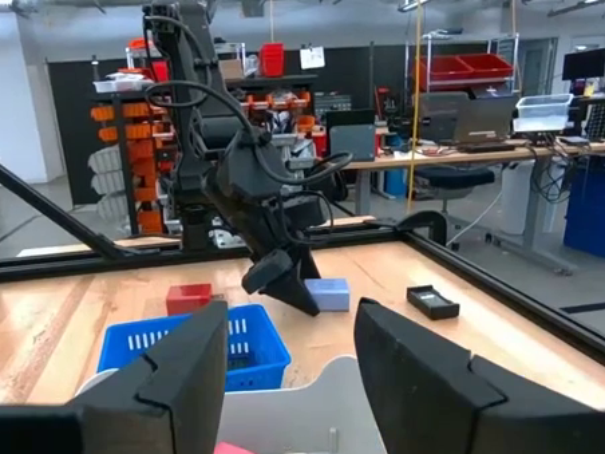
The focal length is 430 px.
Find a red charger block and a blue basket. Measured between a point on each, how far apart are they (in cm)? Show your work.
Red charger block: at (188, 296), depth ≈ 53.1 cm
Blue basket: at (250, 375), depth ≈ 32.7 cm
Difference in the image plane ≈ 8.4 cm
Depth difference = 53.1 - 32.7 = 20.4 cm
Distance = √(difference in the image plane² + depth difference²) = √(8.4² + 20.4²) = 22.1 cm
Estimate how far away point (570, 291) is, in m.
2.300
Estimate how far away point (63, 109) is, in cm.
400.1
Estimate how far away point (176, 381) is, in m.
0.064
